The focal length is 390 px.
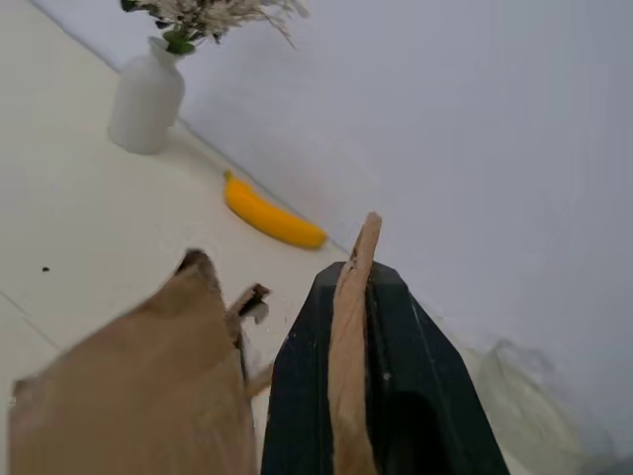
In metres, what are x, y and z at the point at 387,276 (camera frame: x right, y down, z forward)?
(0.015, 0.008, 0.077)

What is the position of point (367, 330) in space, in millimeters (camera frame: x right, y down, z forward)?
(10, 16, 68)

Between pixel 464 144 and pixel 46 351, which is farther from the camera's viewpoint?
pixel 464 144

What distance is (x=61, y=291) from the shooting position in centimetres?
31.0

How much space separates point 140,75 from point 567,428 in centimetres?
69.5

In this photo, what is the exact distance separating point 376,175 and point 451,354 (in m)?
0.54

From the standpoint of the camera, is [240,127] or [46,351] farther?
[240,127]

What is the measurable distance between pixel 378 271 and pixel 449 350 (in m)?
0.02

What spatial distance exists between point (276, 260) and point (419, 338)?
0.44 m

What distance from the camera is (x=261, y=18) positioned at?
1.453 ft

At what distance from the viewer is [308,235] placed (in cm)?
56.0

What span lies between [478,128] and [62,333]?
51.8cm

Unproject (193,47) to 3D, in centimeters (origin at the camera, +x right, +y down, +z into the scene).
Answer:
(-14.5, -23.4, 47.5)

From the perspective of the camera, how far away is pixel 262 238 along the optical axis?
1.721ft

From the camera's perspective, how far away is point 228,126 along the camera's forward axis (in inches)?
25.31

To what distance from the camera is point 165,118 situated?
1.689ft

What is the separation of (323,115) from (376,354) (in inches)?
21.98

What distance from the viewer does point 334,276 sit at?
0.08m

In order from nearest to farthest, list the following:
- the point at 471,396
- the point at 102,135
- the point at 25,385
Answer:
1. the point at 471,396
2. the point at 25,385
3. the point at 102,135

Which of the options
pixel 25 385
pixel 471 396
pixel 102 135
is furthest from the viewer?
pixel 102 135

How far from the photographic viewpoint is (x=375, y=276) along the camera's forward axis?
0.08 metres

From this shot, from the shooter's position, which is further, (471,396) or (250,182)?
(250,182)

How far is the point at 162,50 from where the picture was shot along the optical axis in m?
0.47
